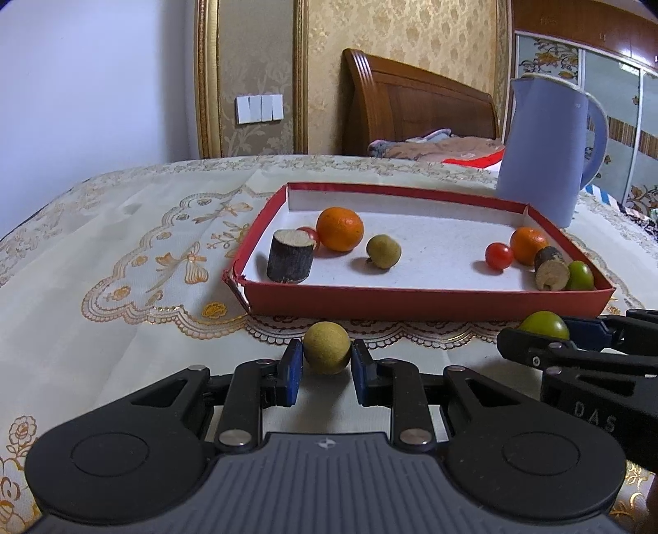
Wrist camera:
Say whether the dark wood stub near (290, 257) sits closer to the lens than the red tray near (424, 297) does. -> Nope.
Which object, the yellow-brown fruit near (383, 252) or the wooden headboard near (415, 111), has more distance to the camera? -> The wooden headboard.
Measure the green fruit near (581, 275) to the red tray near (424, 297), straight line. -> 17.8cm.
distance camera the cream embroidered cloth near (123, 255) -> 27.6cm.
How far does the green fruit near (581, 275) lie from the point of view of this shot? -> 21.4cm.
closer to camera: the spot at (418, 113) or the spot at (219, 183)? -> The spot at (219, 183).
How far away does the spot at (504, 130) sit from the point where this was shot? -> 268.7cm.
